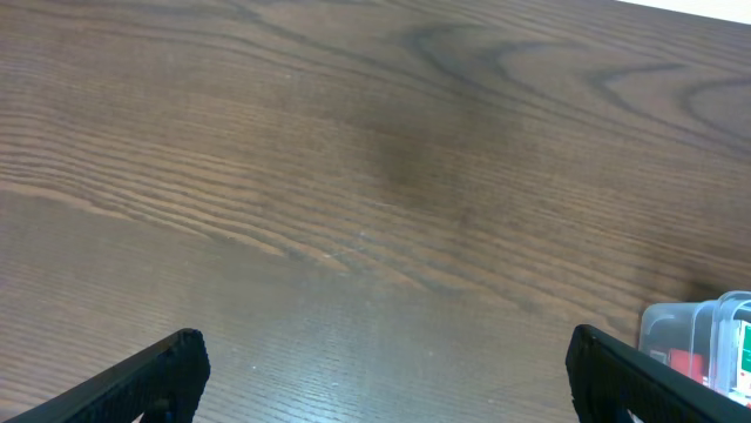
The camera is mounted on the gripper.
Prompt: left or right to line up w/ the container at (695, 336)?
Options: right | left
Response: right

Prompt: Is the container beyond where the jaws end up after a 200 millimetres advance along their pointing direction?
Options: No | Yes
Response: No

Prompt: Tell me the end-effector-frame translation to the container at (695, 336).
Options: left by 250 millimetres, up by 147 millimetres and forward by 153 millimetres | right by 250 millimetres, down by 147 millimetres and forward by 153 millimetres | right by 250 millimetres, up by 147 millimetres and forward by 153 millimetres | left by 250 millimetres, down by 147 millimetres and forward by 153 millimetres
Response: right by 250 millimetres, down by 147 millimetres and forward by 153 millimetres

